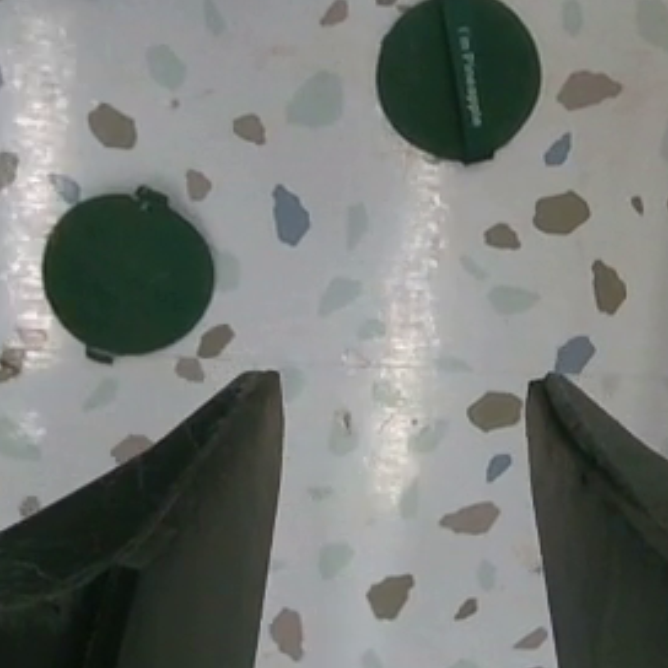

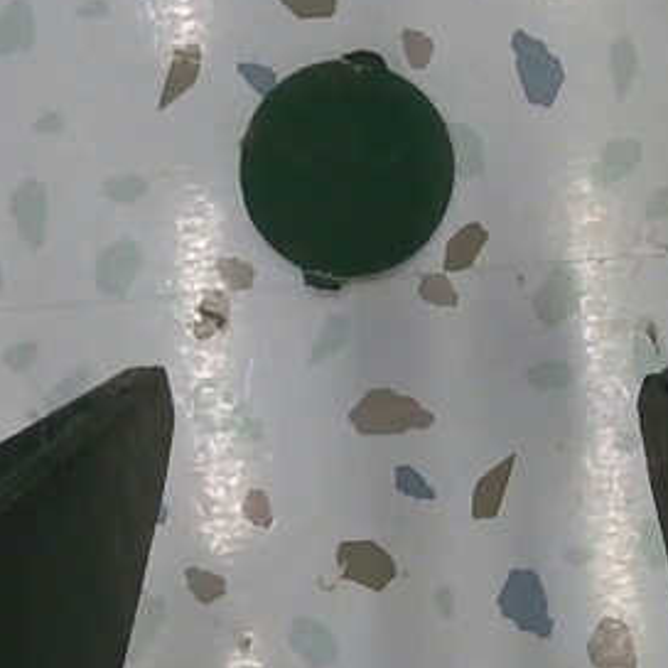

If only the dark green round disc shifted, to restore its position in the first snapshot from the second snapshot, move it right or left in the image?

Left.

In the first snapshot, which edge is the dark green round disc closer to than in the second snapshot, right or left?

Left.

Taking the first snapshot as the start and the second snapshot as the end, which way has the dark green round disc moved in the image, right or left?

Right.

